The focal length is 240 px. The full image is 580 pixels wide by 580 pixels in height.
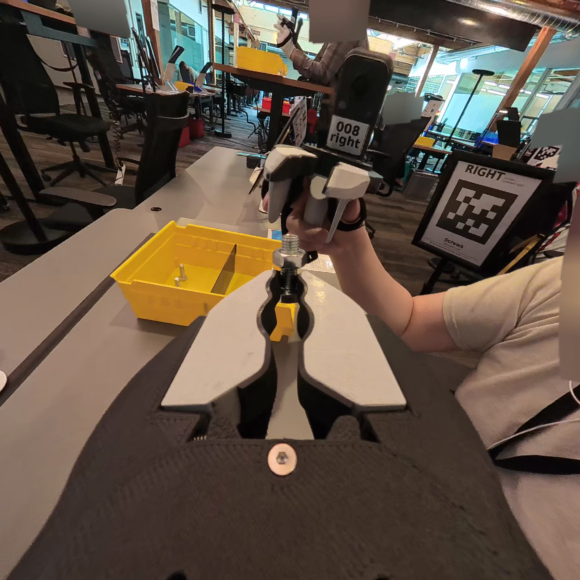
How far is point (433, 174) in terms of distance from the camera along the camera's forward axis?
12.723 ft

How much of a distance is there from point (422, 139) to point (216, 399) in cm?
493.3

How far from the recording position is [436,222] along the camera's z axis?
810 mm

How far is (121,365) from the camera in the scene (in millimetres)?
372

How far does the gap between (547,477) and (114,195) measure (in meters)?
1.799

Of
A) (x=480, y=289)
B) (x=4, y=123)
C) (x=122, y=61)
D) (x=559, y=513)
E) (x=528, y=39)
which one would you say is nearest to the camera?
(x=559, y=513)

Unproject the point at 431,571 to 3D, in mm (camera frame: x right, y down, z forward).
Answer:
(22, 43, 37)

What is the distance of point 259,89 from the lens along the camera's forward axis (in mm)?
1585

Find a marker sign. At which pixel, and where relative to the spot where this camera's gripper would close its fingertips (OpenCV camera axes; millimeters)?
[477,210], offset (552, -226, 574)

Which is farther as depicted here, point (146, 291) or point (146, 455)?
point (146, 291)

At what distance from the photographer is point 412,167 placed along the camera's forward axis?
14.799ft

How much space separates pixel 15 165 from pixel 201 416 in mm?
3889

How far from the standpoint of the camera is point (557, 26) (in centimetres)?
416.3

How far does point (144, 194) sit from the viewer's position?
1064mm

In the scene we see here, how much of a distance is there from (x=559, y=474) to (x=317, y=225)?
357 millimetres

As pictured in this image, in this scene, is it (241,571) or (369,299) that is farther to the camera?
(369,299)

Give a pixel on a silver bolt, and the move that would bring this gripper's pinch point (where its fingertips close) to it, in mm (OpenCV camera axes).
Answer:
(290, 243), offset (1, -15, -18)

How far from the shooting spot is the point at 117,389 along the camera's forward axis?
34.5 cm

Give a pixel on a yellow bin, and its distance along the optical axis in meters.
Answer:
(157, 301), 0.397 meters

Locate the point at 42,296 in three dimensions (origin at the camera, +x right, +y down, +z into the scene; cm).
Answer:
(-45.4, 1.1, 44.7)
